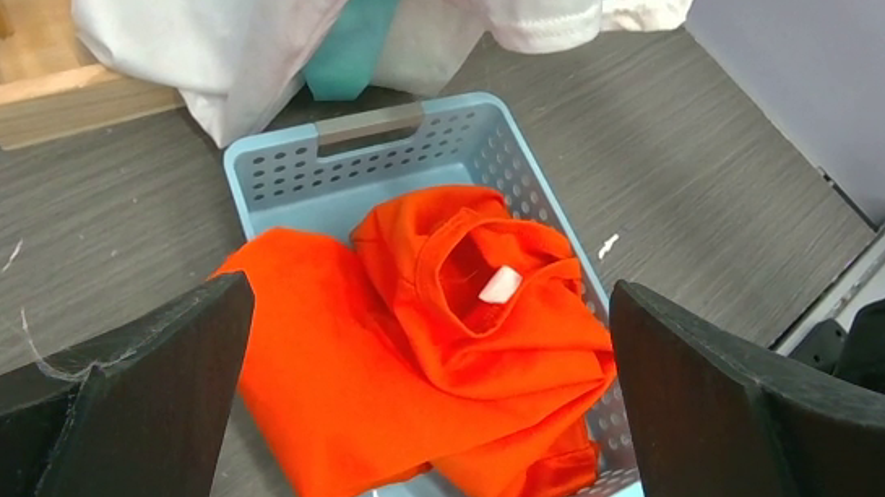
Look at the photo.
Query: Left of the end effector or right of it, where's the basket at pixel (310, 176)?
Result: left
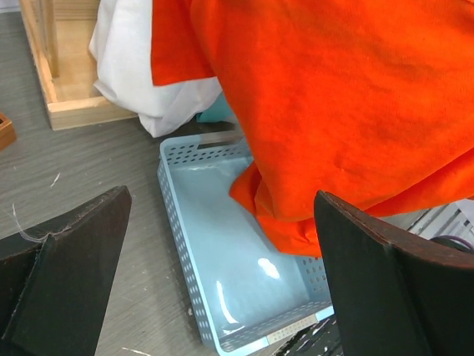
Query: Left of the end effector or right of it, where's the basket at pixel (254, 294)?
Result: right
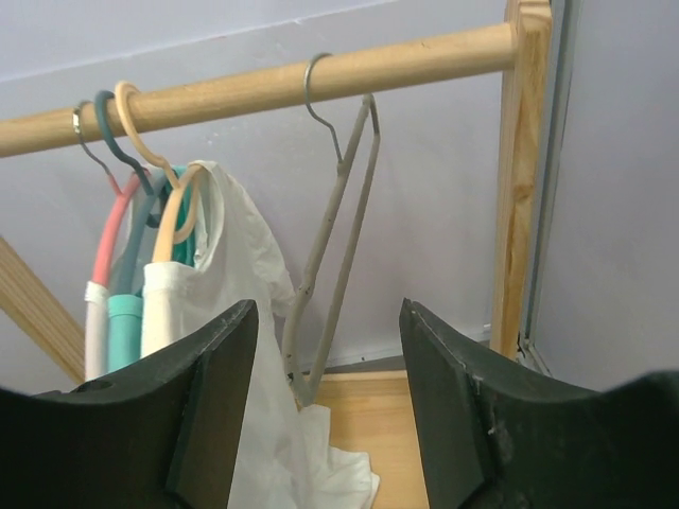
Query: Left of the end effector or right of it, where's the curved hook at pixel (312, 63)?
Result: left
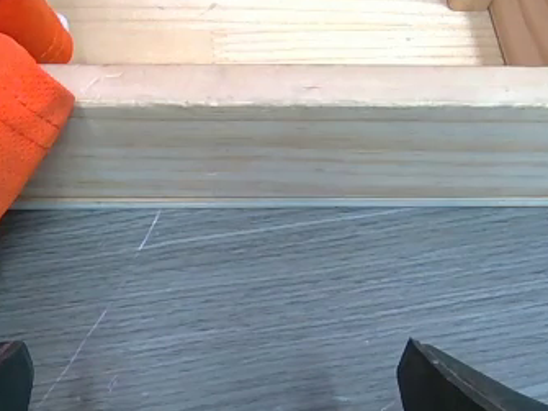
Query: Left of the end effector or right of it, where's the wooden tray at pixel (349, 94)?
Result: right
